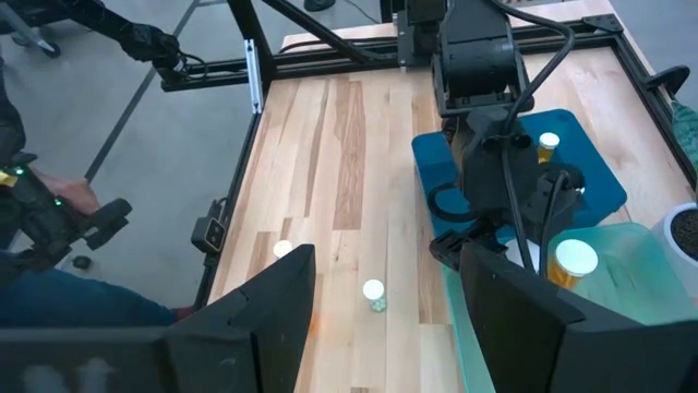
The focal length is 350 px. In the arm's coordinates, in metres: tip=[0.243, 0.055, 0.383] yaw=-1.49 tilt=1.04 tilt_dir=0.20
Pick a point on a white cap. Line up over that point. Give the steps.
White cap: pixel (575, 254)
Where the gripper would land: below the picture
Offset right in the picture: about 0.199 m
Offset up in the picture: about 0.158 m
Picture right, in the arm's axes = (cos(yaw), sin(yaw)) = (cos(-1.49), sin(-1.49)) = (0.081, -0.997)
Picture up, in the arm's axes = (-sin(yaw), cos(yaw)) = (0.997, 0.081)
Move = offset right * picture right + offset up * picture up = 0.199 * (0.081, -0.997) + 0.158 * (0.997, 0.081) = (0.174, -0.186) m
New position = tip + move = (0.243, 0.055) + (0.174, -0.186) = (0.417, -0.131) m
Distance to move = sqrt(0.174^2 + (-0.186)^2) = 0.255 m
Lined up before moving (within 0.02 m)? 0.255 >= 0.02, so no
